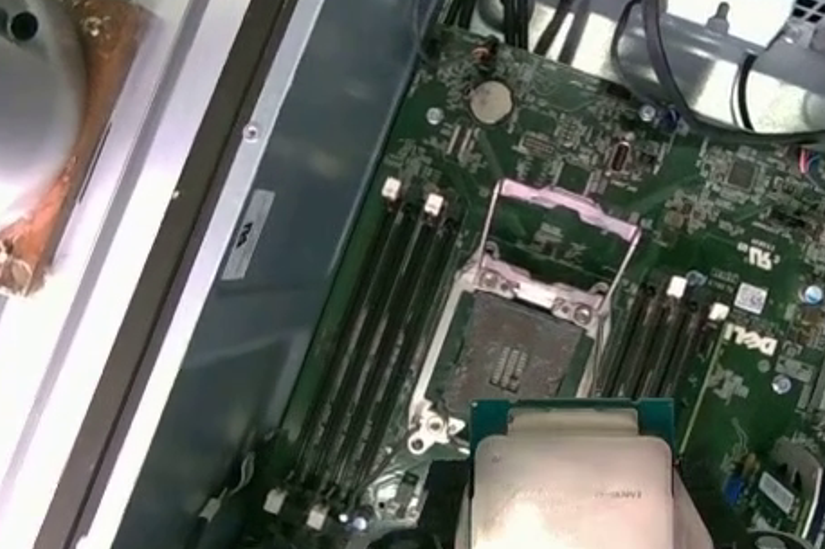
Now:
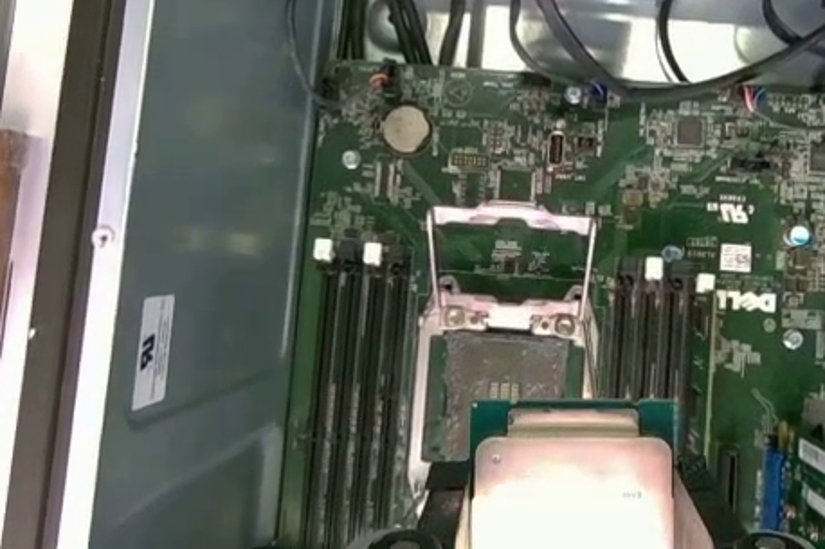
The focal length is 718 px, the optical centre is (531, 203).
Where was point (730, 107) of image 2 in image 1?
[784, 163]
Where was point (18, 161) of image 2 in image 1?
[141, 35]
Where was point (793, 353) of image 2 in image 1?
[778, 397]
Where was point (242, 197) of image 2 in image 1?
[343, 124]
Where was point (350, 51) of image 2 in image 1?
[457, 19]
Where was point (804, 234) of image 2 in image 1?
[817, 295]
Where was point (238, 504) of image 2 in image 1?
[261, 388]
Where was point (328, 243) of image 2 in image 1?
[397, 184]
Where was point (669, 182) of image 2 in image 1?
[710, 214]
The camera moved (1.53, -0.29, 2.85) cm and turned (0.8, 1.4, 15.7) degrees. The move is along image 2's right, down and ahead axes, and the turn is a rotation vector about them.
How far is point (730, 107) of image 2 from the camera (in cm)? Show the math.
Same point in image 1: (784, 163)
Lens distortion: small
With the camera's turn undone = (784, 163) rotated by (-0.8, -1.4, -15.7) degrees = (746, 109)
Disparity in x = 746 − 730 = 16 px
Pixels from centre = 746 − 531 = 215 px
Depth = (focal length × move right − pixels from centre × move ahead) / disparity = (718 × 1.53 − 215 × 2.85) / 16 = (1098.54 − 612.75) / 16 = 485.79 / 16 = 30.4 cm
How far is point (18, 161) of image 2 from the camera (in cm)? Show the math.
Same point in image 1: (141, 35)
Lens distortion: small
With the camera's turn undone = (141, 35) rotated by (-0.8, -1.4, -15.7) degrees = (89, 158)
Disparity in x = 89 − 18 = 71 px
Pixels from centre = 89 − 531 = -442 px
Depth = (focal length × move right − pixels from centre × move ahead) / disparity = (718 × 1.53 − (-442) × 2.85) / 71 = (1098.54 − (-1259.7)) / 71 = 2358.24 / 71 = 33.2 cm
